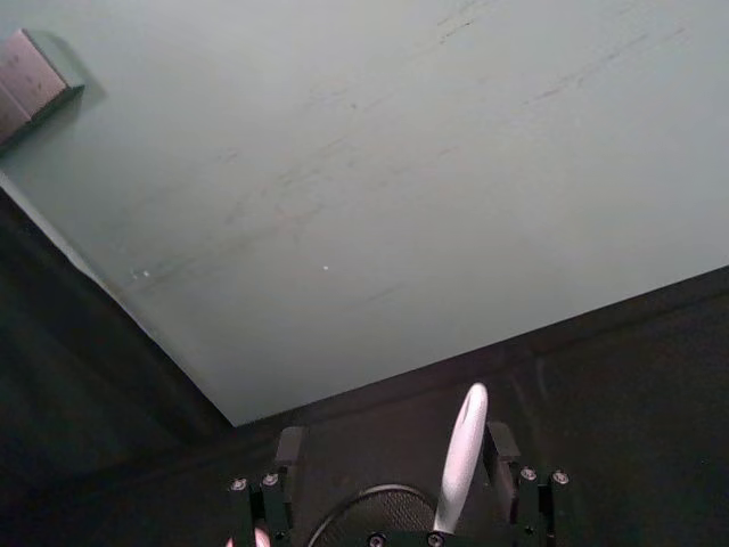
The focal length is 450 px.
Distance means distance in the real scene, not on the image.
line length the point at (x=578, y=486) to the point at (x=260, y=369) ... 719 mm
the point at (x=260, y=369) depth estimate ... 924 mm
camera range to the point at (x=267, y=359) ... 907 mm
the point at (x=599, y=361) distance from viewpoint ... 369 mm
depth of the point at (x=391, y=345) ... 852 mm
further back: the point at (x=65, y=78) or the point at (x=578, y=486) ... the point at (x=65, y=78)
line length the point at (x=65, y=78) to the point at (x=267, y=359) ... 579 mm
the point at (x=270, y=380) depth estimate ... 935 mm
